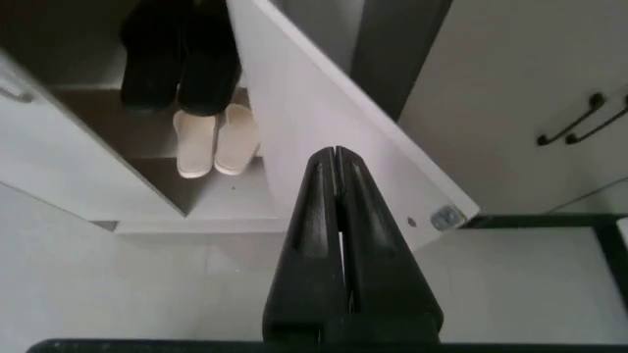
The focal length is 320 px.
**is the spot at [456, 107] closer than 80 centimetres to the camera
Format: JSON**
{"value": true}

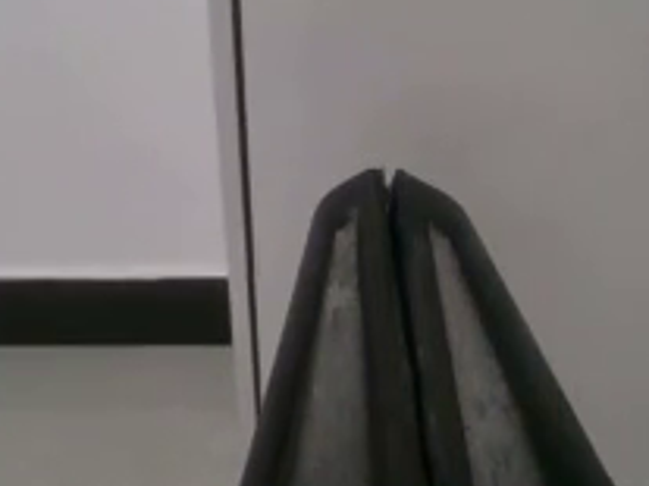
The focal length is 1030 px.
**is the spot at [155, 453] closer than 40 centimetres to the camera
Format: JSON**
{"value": false}

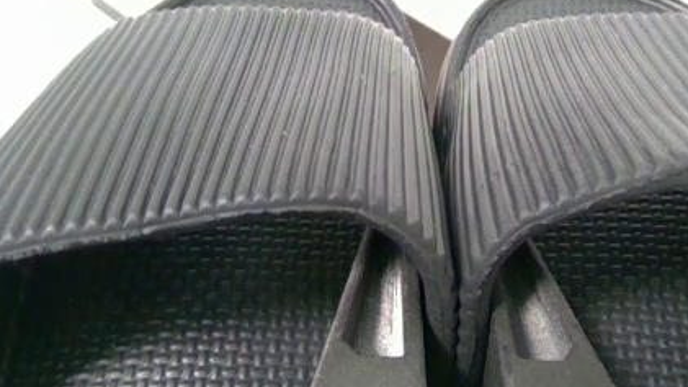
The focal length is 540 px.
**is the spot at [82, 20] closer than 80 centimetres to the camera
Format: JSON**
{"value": false}

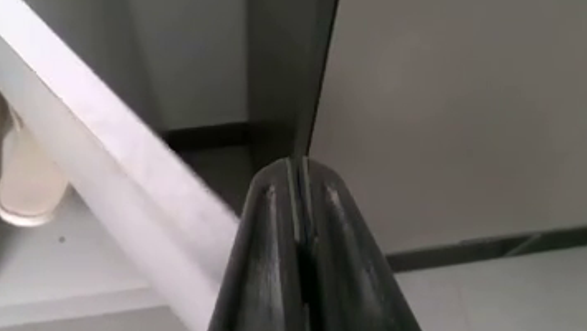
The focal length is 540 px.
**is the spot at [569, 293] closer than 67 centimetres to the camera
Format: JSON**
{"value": false}

